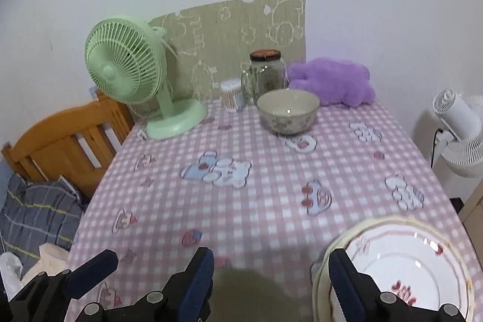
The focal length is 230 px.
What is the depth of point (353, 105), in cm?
51.6
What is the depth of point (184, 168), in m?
0.415
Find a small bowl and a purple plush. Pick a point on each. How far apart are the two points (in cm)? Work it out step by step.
Small bowl: at (277, 104), depth ≈ 45.5 cm
Purple plush: at (337, 80), depth ≈ 48.6 cm
Offset in the image plane ≈ 17.0 cm
Depth offset = 48.6 − 45.5 = 3.1 cm
Total distance = √(offset in the image plane² + depth offset²) = √(17.0² + 3.1²) = 17.3 cm
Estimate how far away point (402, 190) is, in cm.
34.4
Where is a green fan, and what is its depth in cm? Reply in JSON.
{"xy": [125, 53], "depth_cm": 28.7}
